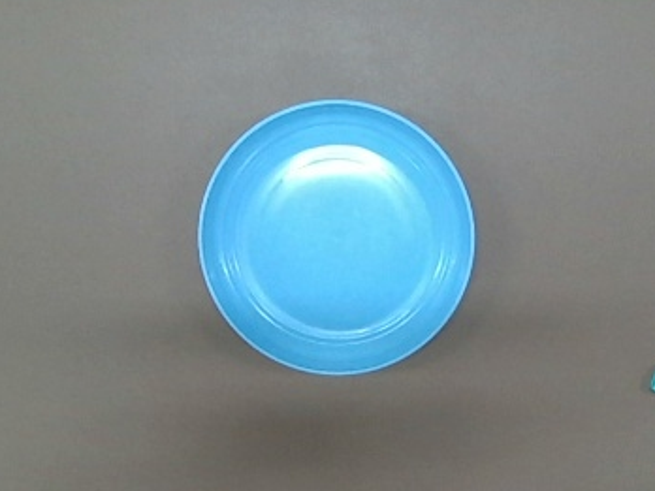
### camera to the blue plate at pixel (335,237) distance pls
Looks like 54.5 centimetres.

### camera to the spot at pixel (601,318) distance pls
Looks like 54.8 centimetres.

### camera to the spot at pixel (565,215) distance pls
Looks like 54.2 centimetres.

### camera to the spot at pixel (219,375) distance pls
Looks like 56.1 centimetres.

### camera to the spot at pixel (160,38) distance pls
Looks like 54.0 centimetres.

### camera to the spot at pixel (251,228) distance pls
Looks like 54.6 centimetres.

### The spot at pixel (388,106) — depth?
53.9 centimetres, roughly.

